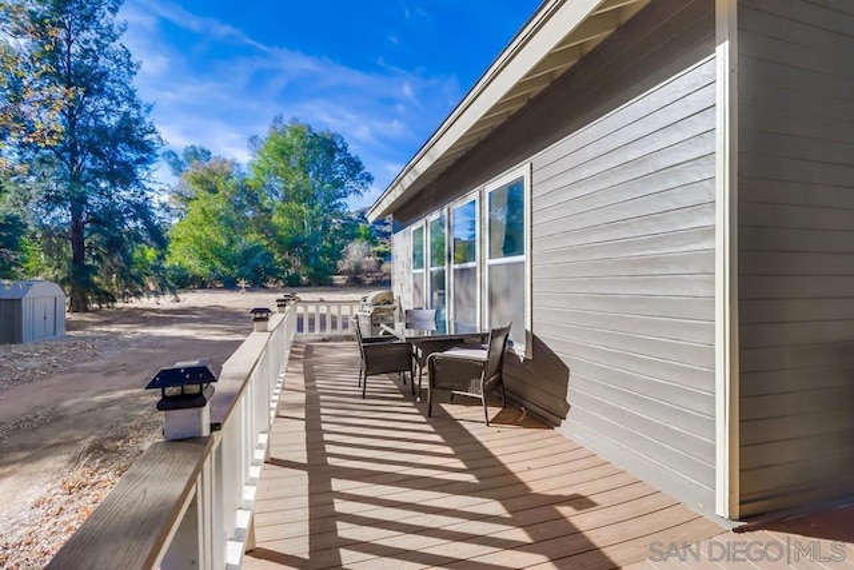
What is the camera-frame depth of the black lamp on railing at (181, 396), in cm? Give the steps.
Edges: (182, 361), (181, 440)
True size across the line of sight ≈ 21.4 cm
Size in the image = sqrt((182 - 181)^2 + (440 - 361)^2) = 79 px
Focal length ≈ 410 px
Distance = focal length * true size / size in the image = 410 * 21.4 / 79 = 111.1 cm
